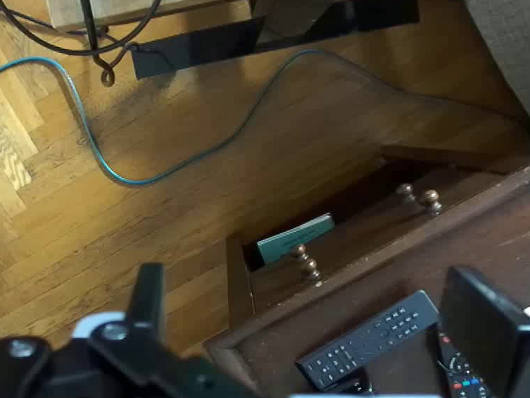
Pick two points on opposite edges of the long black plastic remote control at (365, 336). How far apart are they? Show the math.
True span ~ 4.3 cm
Edge pixels: (359, 325), (377, 356)
Span in the image = sqrt((377 - 359)**2 + (356 - 325)**2) = 36 px
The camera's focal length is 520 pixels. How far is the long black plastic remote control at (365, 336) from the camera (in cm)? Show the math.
Depth = focal length * true span / span in the image = 520 * 4.3 / 36 = 62.1 cm
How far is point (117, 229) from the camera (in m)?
1.371
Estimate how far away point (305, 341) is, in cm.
65.6
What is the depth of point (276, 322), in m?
0.653
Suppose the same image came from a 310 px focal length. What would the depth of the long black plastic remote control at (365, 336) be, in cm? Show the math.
Depth = focal length * true span / span in the image = 310 * 4.3 / 36 = 37.0 cm
